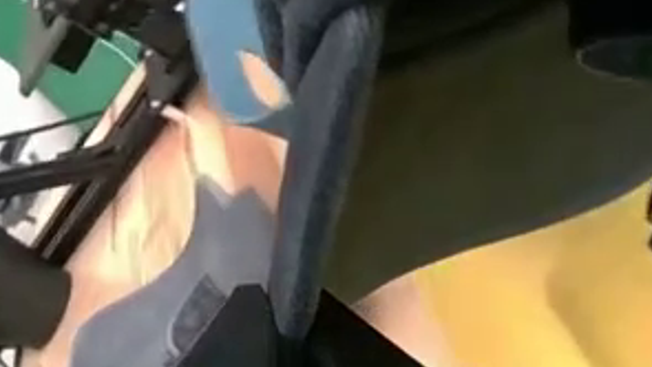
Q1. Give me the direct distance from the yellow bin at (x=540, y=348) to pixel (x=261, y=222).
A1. 15.0 centimeters.

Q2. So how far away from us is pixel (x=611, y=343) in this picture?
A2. 24.3 centimeters.

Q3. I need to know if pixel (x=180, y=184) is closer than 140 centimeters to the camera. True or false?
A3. True.

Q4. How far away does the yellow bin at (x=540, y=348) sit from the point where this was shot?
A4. 26.3 centimeters.

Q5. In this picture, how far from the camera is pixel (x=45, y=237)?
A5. 77.1 centimeters.

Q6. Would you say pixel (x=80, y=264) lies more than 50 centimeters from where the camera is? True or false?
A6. True.

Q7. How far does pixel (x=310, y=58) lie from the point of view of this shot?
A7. 8.5 centimeters.

